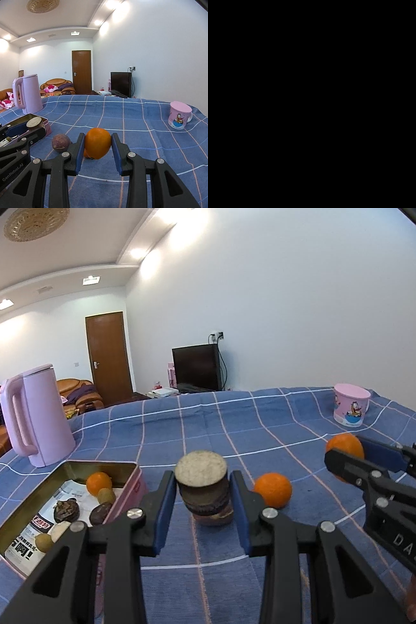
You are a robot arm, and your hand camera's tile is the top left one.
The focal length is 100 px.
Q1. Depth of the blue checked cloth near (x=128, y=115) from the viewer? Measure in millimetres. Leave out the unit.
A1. 414

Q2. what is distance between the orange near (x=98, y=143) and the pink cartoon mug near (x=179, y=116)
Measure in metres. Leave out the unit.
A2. 0.336

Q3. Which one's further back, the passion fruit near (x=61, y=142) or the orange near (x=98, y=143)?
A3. passion fruit

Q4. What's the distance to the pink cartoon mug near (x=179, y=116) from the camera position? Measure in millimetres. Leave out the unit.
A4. 280

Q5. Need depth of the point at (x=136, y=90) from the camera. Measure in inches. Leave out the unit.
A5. 65.7

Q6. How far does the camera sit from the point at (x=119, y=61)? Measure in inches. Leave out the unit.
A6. 82.1

